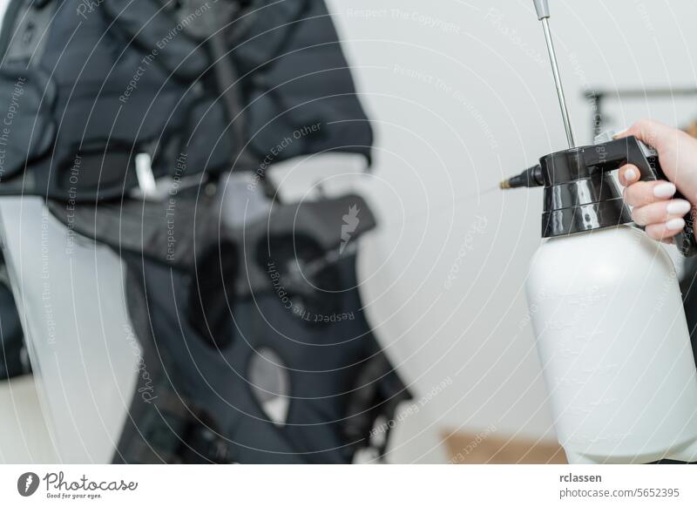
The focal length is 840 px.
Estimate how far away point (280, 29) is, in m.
0.95
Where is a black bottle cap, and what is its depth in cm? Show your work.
Pixel: (579, 193)
Edges: (551, 153), (602, 227)
Size in the image = sqrt((602 - 551)^2 + (227 - 153)^2) = 90 px
True size ≈ 7.3 cm
Depth = focal length * true size / size in the image = 840 * 7.3 / 90 = 68.1 cm
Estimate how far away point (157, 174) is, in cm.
91.6
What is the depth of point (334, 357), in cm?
95.5
